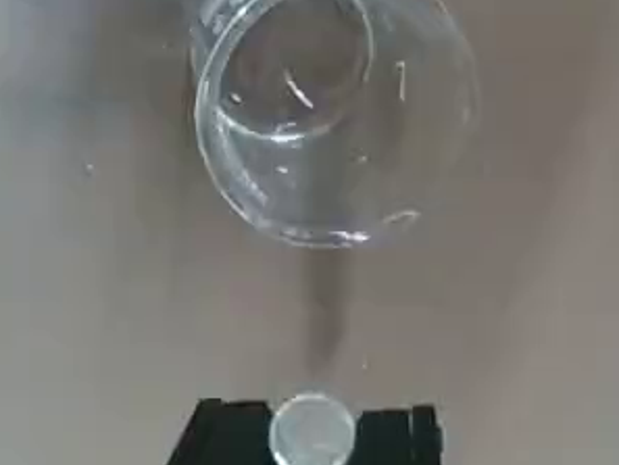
I'm trying to tell which is farther from the camera, the surface at column 188, row 103 or the surface at column 609, row 386.
Answer: the surface at column 609, row 386
How far into the scene is the surface at column 336, row 61, counting from the camera?
Answer: 0.306 m
Distance between the surface at column 499, row 313 and the surface at column 530, row 155 please
Answer: 0.076 m
I'd like the distance from the camera to the surface at column 34, row 297.
Answer: 0.320 m
Report the depth value at the surface at column 530, row 155.
Answer: 0.339 m
How far away does the surface at column 188, row 397 sit from the point where this was shot?
Answer: 0.351 m
Find the depth of the surface at column 499, row 313.
Answer: 0.368 m
